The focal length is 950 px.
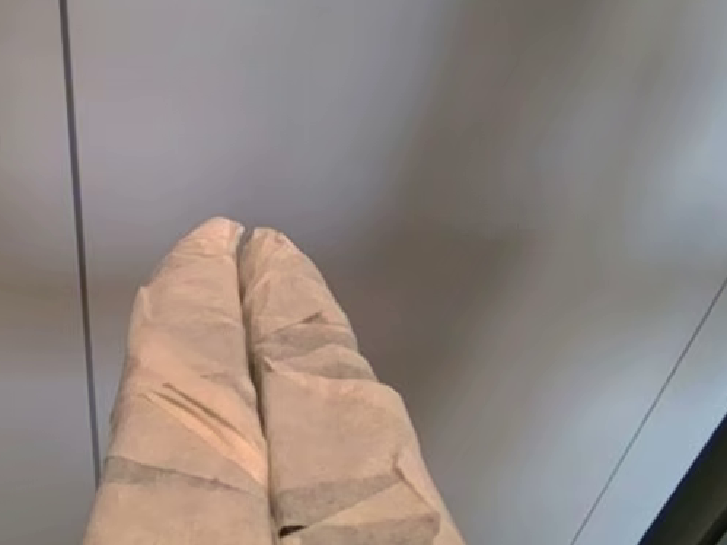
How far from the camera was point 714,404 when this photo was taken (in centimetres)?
84.6

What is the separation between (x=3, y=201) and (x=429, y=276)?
0.956 feet

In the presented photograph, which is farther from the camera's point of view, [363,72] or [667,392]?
[667,392]

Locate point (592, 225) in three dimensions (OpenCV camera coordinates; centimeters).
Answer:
(14.2, -3.1, 67.8)

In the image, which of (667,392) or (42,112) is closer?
(42,112)

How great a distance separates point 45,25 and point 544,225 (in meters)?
0.347

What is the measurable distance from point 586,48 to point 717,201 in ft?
0.549

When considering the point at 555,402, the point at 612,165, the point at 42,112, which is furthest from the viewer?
the point at 555,402

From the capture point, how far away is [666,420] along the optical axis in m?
0.851

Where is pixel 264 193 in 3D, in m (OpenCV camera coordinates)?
(-0.065, -0.050, 0.604)

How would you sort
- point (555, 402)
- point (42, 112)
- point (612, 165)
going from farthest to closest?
1. point (555, 402)
2. point (612, 165)
3. point (42, 112)

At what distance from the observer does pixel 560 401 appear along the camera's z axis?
811mm

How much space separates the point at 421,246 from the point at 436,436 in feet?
0.709

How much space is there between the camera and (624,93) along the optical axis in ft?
1.999

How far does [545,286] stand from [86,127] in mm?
343

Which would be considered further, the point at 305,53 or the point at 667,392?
the point at 667,392

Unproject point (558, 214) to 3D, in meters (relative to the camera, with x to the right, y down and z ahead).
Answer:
(0.119, -0.037, 0.666)

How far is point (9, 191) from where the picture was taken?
1.838ft

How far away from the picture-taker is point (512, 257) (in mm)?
686

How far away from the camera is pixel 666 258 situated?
714 millimetres

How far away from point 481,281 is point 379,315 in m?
0.073

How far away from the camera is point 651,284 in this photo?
28.77 inches

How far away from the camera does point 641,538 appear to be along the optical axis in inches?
40.51
